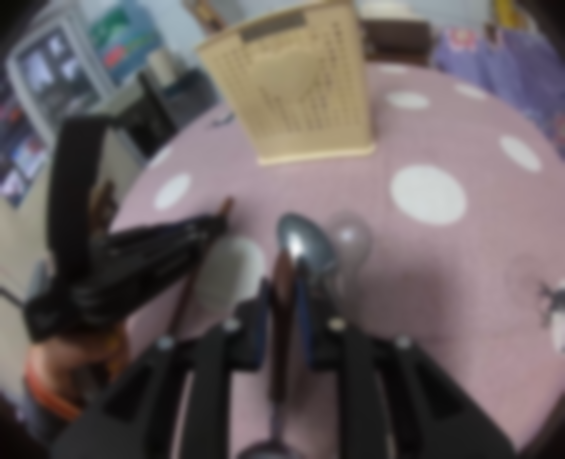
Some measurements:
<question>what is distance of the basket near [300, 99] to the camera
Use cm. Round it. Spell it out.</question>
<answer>sixteen centimetres</answer>
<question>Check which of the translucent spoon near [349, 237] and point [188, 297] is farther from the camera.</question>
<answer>point [188, 297]</answer>
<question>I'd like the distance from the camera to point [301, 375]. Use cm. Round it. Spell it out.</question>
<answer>eleven centimetres</answer>
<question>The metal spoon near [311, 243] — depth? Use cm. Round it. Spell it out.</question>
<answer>fourteen centimetres</answer>
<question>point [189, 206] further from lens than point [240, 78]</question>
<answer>yes</answer>
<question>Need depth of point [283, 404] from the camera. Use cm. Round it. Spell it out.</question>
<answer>nine centimetres</answer>
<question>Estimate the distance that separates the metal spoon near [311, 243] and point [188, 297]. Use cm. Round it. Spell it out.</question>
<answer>twelve centimetres</answer>
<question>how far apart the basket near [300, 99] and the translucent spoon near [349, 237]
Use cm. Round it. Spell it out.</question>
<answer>twelve centimetres</answer>
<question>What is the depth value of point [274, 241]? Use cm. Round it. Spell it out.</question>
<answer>seventeen centimetres</answer>
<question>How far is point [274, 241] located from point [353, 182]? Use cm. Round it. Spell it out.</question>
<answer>nine centimetres</answer>
